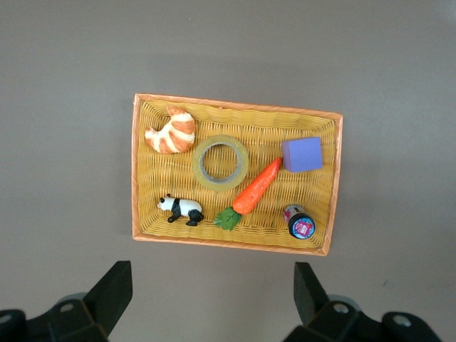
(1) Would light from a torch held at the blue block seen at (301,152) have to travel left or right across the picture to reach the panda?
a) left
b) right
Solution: a
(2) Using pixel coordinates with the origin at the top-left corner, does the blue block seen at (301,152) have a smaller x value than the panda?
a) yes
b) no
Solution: b
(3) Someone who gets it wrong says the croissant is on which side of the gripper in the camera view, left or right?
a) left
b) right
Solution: b
